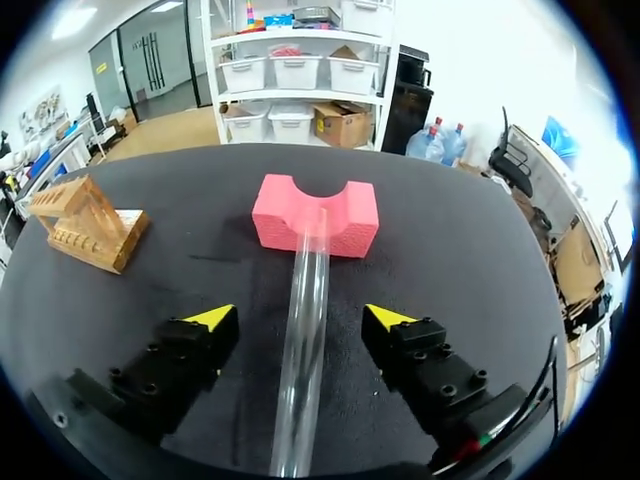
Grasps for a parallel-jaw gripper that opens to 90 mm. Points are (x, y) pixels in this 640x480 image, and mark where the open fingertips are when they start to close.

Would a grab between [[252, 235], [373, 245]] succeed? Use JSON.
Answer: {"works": true}

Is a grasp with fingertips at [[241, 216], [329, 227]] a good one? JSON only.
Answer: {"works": false, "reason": "finger_hits_object"}

